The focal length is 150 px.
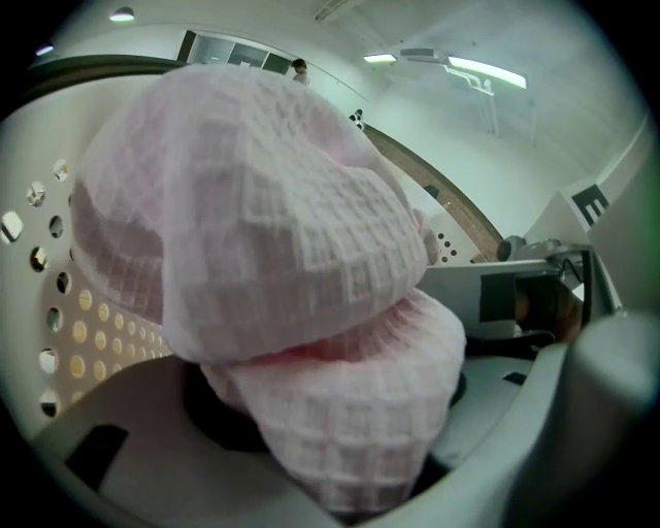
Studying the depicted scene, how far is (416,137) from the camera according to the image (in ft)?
8.339

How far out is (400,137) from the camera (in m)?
2.815

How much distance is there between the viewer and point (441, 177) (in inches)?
92.70

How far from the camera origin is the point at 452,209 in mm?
2308

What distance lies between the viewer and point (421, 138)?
2465mm

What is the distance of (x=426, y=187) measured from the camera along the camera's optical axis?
7.586 ft

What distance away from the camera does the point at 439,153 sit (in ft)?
7.429

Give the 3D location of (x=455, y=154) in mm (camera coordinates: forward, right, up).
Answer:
(2047, 2327, 1948)

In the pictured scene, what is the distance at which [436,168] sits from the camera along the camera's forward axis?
2.383 metres

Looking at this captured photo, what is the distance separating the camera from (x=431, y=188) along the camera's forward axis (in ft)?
7.396

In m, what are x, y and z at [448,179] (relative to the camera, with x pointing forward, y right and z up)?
(2.273, 2.212, 1.484)
